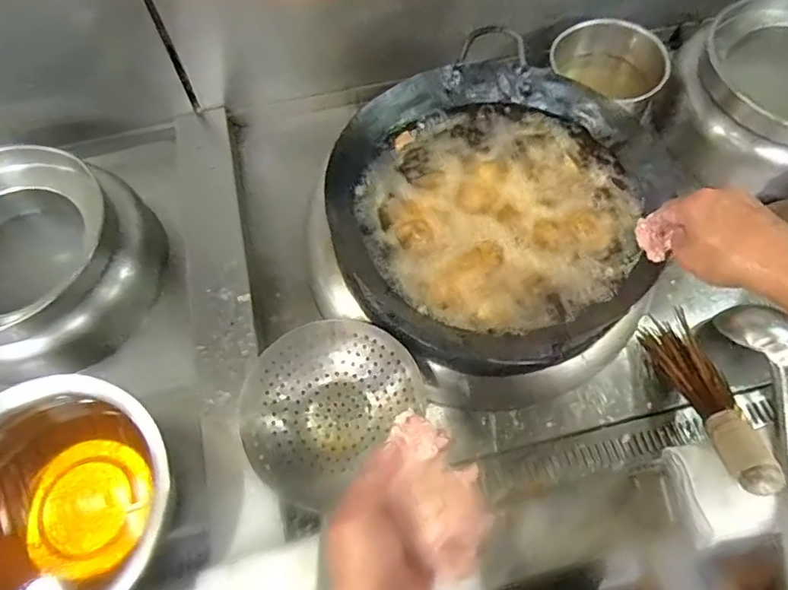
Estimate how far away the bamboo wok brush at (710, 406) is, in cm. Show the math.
Opposite edges: (651, 316), (765, 496)
Actual size across the view ≈ 28.2 cm
Size in pixels = √((765 - 651)² + (496 - 316)²) = 213 px
Focal length ≈ 540 px
Depth = focal length × actual size / size in pixels = 540 × 28.2 / 213 = 71.5 cm
